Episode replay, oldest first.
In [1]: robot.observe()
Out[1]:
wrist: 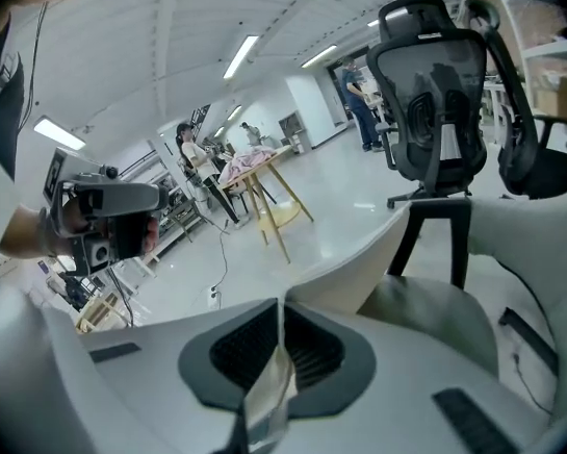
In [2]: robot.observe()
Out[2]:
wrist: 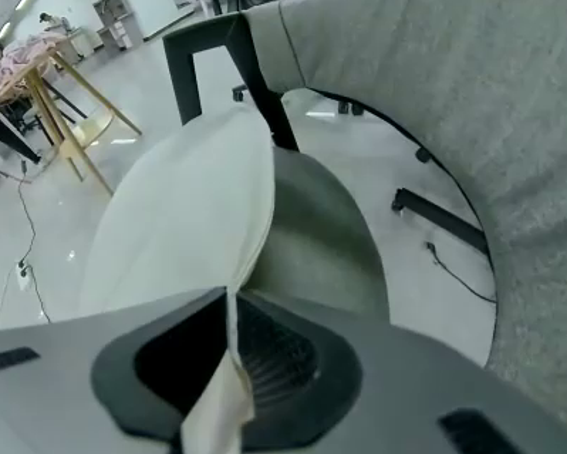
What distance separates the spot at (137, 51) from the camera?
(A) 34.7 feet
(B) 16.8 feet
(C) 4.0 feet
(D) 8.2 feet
D
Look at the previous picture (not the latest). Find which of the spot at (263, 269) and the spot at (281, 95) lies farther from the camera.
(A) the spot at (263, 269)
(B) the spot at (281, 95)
B
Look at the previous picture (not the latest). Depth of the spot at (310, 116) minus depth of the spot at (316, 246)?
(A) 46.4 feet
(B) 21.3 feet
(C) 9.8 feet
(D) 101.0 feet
C
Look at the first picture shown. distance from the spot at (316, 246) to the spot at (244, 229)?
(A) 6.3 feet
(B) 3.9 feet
B
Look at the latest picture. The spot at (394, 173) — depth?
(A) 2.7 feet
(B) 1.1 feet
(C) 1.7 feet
A
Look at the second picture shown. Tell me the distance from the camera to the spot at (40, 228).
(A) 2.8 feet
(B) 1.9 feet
A
